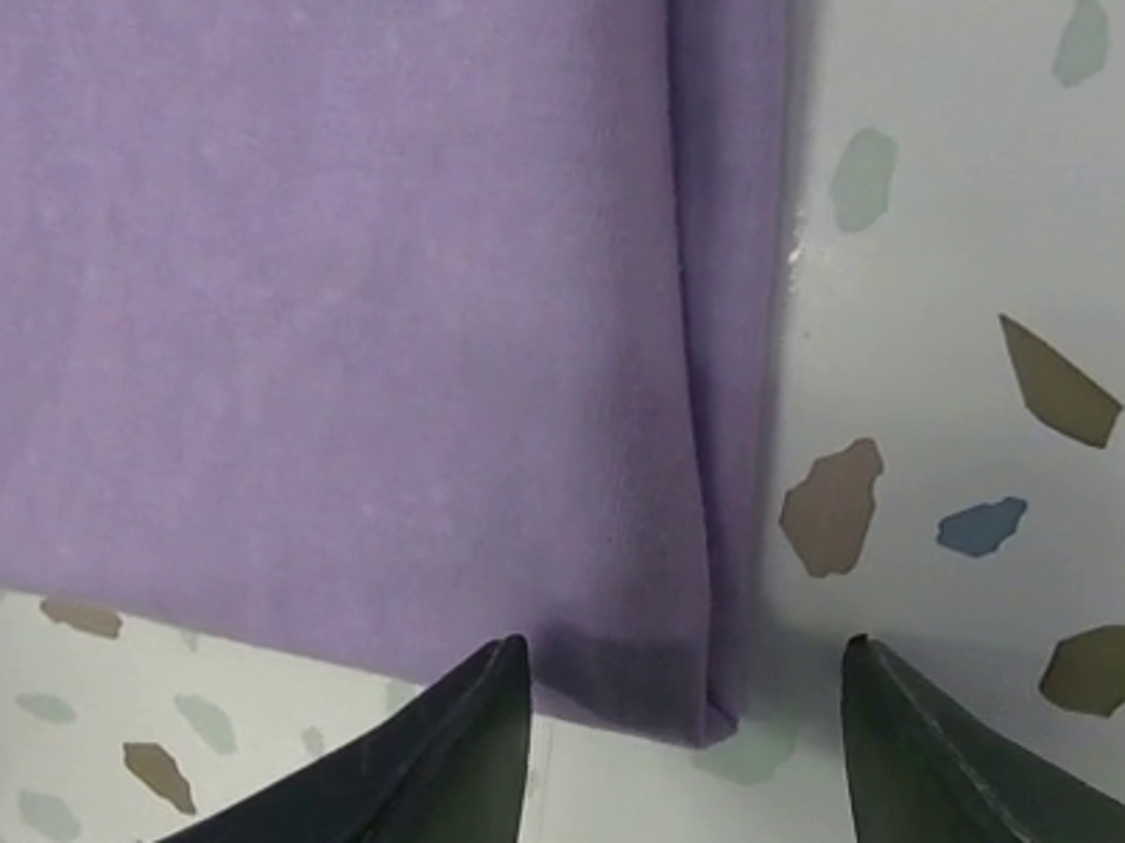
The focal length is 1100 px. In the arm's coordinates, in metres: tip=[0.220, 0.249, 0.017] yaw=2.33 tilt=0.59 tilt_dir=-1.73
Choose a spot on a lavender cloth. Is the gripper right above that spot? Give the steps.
Lavender cloth: pixel (277, 255)
Where the gripper would land: (687, 665)
Gap right in the picture: about -0.060 m
Gap up in the picture: about 0.051 m
Picture right, in the arm's axes = (cos(yaw), sin(yaw)) = (cos(2.33), sin(2.33)) = (-0.688, 0.725)
Picture up, in the arm's axes = (-sin(yaw), cos(yaw)) = (-0.725, -0.688)
Move = gap right * picture right + gap up * picture up = -0.060 * (-0.688, 0.725) + 0.051 * (-0.725, -0.688) = (0.004, -0.079) m
Target = tip + move = (0.220, 0.249) + (0.004, -0.079) = (0.224, 0.170) m
Distance to move = sqrt(0.004^2 + (-0.079)^2) = 0.079 m
Lined up (within 0.02 m)? 0.079 >= 0.02, so no
